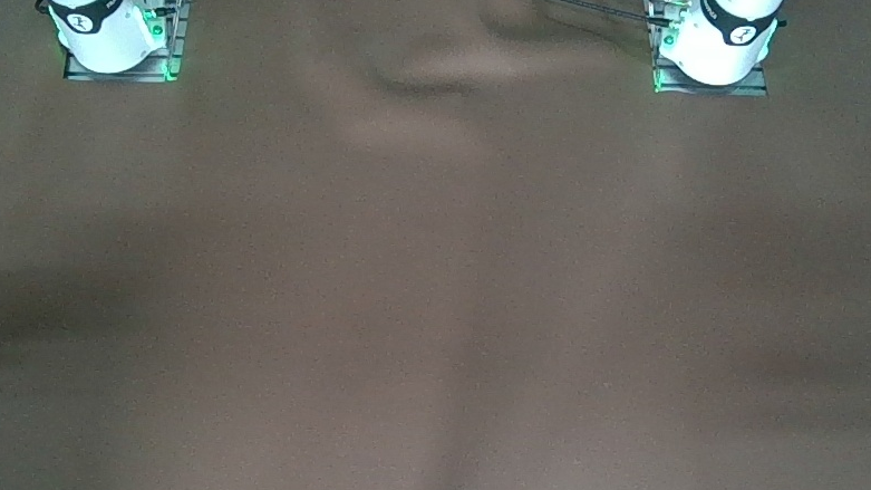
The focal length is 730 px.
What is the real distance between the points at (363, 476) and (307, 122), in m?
0.60
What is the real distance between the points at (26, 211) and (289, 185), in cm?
42.3
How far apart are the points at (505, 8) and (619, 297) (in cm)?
55.3
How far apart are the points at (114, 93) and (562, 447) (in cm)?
94.5
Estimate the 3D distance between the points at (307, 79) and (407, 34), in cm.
19.3
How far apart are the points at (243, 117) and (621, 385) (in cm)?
75.5
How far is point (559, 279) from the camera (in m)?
1.13
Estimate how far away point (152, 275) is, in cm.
113.7
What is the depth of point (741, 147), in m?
1.21
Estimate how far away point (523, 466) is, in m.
1.04
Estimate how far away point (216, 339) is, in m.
1.10
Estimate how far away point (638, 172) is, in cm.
119.4
